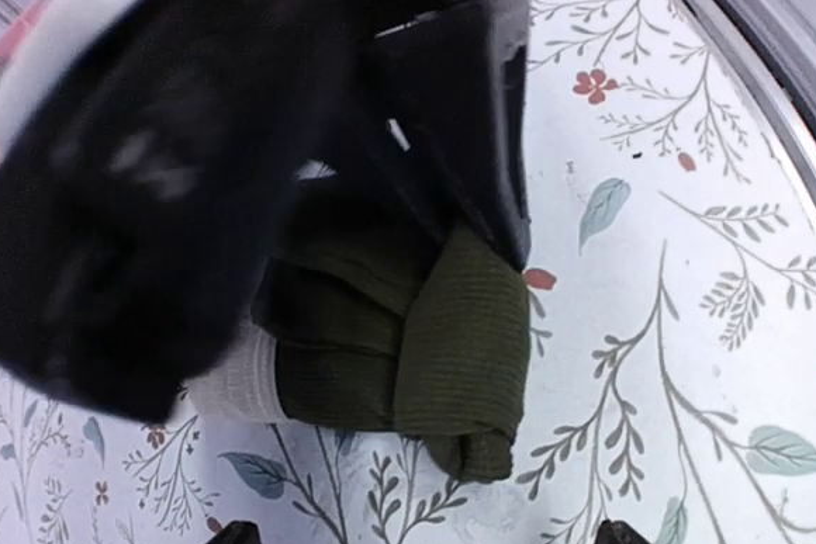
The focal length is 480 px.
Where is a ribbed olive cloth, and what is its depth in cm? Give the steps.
Location: (353, 286)
Opposite edges: (368, 430), (433, 247)
Apparent span = sqrt((433 - 368)**2 + (430 - 247)**2) = 194 px
Physical span ~ 5.9 cm
Depth = focal length * physical span / apparent span = 480 * 5.9 / 194 = 14.6 cm
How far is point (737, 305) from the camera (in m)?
0.128
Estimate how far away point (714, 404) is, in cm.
12.3
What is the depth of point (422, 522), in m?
0.137
